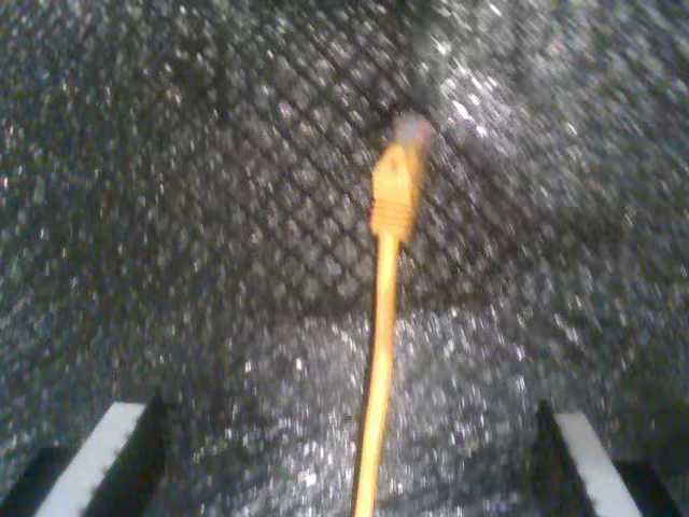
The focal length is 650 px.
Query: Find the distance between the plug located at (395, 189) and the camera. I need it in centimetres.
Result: About 20.3 centimetres.
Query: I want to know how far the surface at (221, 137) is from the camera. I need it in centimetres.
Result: About 20.8 centimetres.
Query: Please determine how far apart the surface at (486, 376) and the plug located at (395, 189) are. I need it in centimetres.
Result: About 7.6 centimetres.
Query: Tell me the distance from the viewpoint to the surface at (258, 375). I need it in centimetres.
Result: About 22.9 centimetres.
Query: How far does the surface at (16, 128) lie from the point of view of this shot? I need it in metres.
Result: About 0.207 metres.
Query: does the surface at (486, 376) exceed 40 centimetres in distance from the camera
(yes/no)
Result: No.
